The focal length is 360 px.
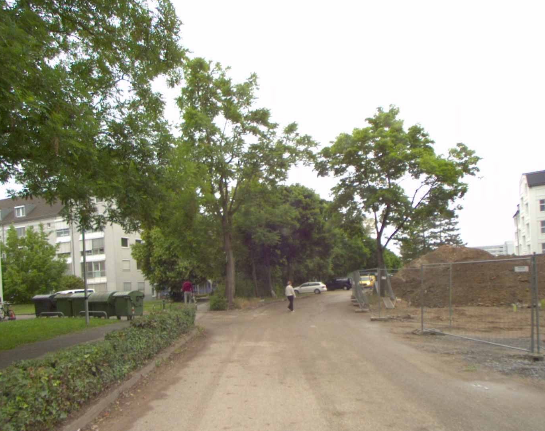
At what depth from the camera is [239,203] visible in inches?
784

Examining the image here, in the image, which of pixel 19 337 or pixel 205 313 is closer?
pixel 19 337

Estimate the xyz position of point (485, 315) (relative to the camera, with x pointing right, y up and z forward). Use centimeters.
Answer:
(829, -393, 1401)

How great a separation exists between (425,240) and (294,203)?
54203 mm

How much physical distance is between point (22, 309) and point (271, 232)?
991 inches

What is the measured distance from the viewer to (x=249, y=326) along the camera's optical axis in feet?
45.8

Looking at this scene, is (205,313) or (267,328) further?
(205,313)

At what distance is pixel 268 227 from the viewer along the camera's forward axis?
25778mm

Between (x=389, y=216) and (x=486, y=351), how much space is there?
16.2 meters

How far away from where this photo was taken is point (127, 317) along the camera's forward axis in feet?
53.4

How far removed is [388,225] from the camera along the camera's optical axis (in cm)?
2544

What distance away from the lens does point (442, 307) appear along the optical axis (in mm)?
17837

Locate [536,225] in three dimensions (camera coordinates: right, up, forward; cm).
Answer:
(4768, -221, 6872)

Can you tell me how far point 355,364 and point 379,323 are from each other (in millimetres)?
6686

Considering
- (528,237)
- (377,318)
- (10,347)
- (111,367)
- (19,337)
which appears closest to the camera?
(111,367)

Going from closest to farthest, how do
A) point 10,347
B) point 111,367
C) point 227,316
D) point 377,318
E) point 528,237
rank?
point 111,367, point 10,347, point 377,318, point 227,316, point 528,237

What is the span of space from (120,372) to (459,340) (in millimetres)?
9029

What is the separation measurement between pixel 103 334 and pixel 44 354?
4002mm

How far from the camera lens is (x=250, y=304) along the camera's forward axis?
22.2 metres

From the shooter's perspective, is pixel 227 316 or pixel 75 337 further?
pixel 227 316

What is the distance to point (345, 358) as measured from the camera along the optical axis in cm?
777

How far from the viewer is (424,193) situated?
20.8m

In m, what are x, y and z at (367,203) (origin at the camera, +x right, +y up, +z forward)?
(5.31, 0.56, 21.34)
